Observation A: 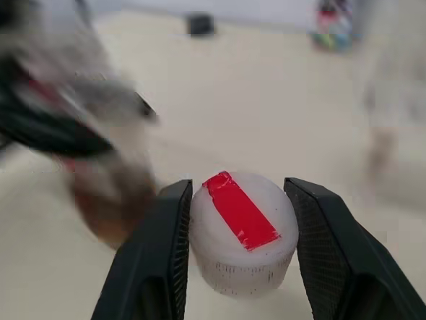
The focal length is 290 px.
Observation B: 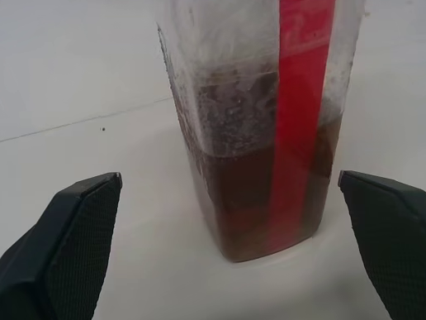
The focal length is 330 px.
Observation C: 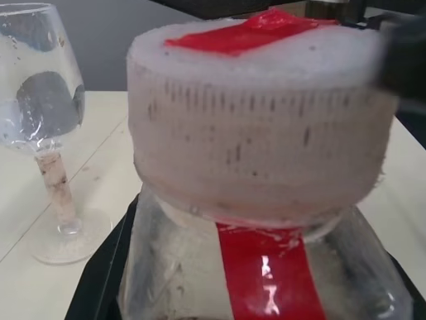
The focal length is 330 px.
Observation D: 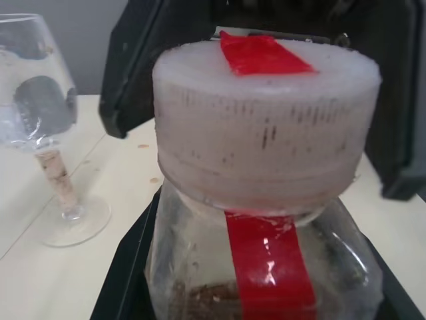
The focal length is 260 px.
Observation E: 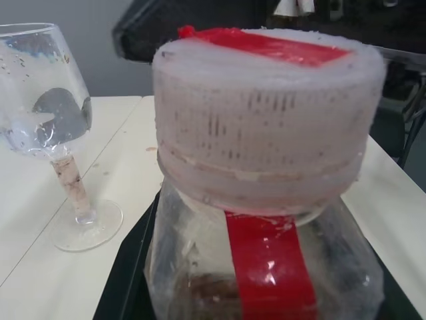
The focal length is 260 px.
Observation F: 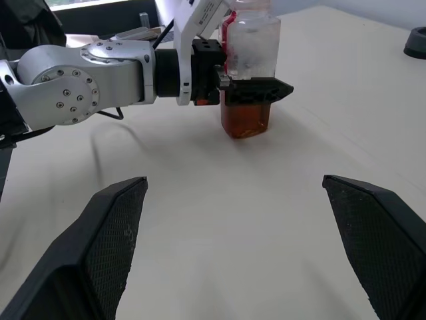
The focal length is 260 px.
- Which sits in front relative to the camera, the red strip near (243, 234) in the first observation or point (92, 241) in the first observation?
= red strip near (243, 234) in the first observation
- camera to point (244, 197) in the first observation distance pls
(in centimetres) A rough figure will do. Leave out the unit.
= 8
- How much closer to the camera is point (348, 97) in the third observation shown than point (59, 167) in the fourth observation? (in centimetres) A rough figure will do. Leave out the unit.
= 17
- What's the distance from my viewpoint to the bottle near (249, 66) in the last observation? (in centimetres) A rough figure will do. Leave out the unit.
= 26
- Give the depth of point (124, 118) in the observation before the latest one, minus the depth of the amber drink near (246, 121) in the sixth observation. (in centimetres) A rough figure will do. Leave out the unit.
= 20
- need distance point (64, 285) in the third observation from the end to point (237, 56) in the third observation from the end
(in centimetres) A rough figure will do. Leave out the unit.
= 23
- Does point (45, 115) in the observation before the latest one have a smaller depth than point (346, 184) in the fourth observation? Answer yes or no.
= no
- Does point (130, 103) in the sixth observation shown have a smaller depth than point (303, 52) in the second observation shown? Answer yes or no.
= no
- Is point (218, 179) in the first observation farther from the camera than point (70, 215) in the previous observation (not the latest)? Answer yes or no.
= no
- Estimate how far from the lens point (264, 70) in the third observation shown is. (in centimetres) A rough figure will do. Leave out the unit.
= 6
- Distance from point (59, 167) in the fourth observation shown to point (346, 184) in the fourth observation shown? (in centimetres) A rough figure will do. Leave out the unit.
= 23
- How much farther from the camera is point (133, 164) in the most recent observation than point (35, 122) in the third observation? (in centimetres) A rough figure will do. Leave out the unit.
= 9
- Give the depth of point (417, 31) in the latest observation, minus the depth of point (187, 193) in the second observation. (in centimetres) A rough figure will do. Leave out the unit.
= 29
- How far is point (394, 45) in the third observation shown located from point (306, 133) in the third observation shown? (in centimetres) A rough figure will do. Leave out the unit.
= 2
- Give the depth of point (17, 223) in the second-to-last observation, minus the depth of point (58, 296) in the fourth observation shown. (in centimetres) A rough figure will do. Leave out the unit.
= 8
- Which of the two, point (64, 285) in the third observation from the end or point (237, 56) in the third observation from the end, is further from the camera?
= point (64, 285) in the third observation from the end
